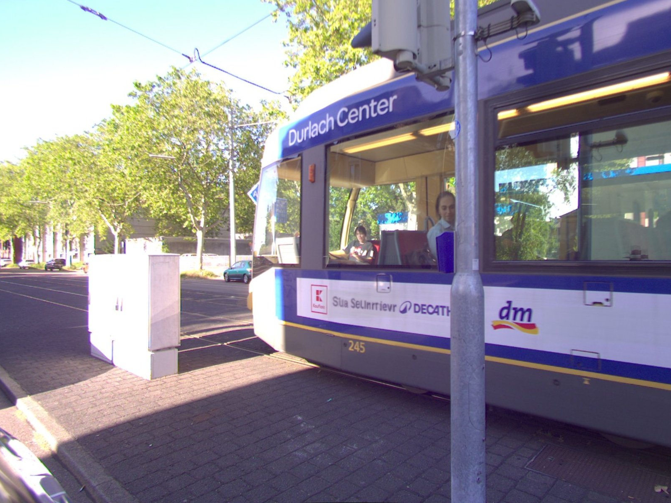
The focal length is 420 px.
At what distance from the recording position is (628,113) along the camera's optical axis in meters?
2.45

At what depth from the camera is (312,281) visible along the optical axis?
4.34 m

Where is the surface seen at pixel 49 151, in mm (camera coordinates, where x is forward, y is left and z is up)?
(49701, 32800, 11166)

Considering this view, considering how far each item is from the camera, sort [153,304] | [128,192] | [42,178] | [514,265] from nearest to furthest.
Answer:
[153,304] → [514,265] → [128,192] → [42,178]

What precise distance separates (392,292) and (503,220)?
1121 millimetres

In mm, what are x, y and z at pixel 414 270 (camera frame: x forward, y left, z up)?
(3473, -667, -156)

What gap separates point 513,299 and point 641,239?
84cm

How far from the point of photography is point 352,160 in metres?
6.62

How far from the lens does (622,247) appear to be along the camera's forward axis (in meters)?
2.49

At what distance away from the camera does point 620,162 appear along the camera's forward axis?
96.6 inches

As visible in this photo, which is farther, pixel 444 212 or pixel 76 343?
pixel 76 343

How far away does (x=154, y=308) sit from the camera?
4.77m

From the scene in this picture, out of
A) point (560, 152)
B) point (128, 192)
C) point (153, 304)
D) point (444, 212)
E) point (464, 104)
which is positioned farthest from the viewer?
point (128, 192)

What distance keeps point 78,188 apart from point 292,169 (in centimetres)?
4431

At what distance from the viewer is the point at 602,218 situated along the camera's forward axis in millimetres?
2540

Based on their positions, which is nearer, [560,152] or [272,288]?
[560,152]

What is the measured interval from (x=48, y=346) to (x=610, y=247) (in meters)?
7.79

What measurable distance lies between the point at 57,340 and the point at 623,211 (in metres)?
8.33

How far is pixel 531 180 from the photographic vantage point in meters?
5.18

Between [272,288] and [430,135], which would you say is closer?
[430,135]

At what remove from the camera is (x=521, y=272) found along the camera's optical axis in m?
5.10

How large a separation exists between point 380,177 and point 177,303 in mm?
3487

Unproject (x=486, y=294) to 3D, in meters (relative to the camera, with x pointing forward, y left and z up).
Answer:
(3.04, -1.12, -0.31)
